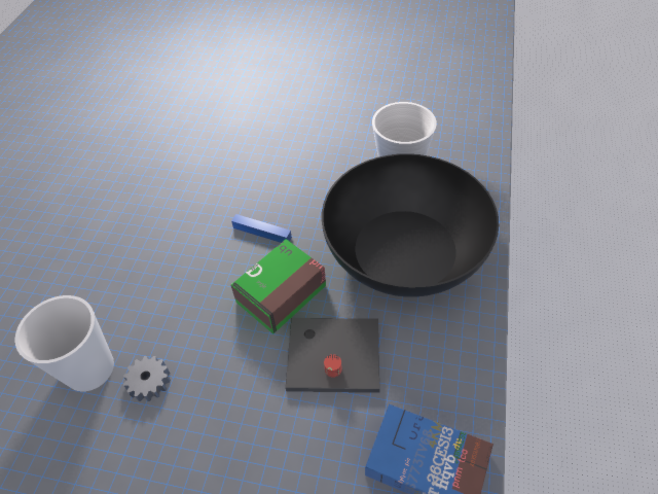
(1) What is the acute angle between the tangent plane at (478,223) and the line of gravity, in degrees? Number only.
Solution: 31
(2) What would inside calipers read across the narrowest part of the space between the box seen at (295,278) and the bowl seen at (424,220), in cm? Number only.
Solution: 1.5
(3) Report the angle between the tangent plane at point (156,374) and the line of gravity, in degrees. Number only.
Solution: 89
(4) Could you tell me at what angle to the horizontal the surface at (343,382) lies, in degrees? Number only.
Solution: 1
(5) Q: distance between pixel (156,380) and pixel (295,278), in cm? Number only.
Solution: 17.2
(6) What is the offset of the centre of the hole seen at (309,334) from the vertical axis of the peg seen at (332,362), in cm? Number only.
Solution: 4.7
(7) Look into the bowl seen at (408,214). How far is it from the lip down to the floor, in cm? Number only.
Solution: 6.1
